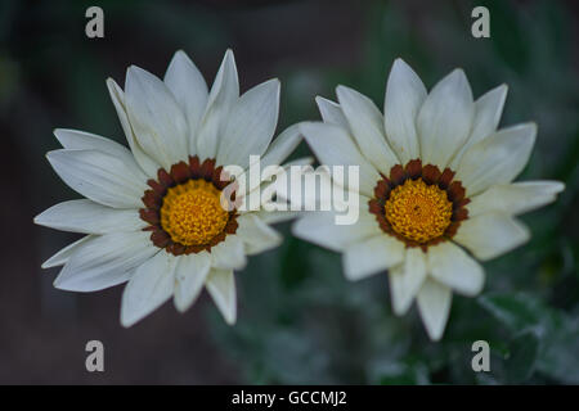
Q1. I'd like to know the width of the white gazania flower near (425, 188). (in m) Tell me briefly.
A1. About 0.074 m.

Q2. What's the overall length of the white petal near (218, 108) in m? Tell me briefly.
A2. 0.030 m.

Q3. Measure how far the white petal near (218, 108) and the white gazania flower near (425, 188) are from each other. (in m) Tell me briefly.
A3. Roughly 0.061 m in a straight line.

